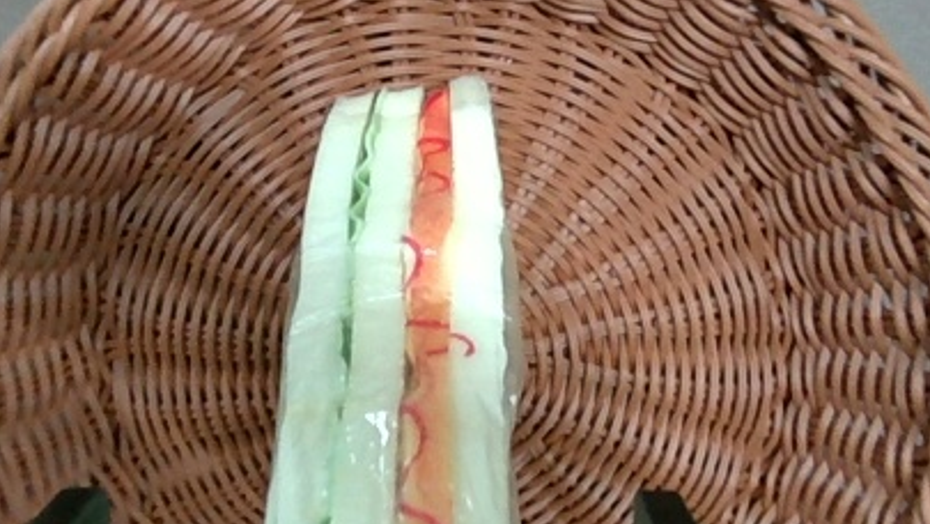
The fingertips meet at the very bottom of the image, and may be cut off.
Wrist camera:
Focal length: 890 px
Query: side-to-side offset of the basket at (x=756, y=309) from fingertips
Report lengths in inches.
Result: 4.3 right
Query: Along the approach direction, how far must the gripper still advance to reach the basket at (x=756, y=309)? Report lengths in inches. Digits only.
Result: 4.6
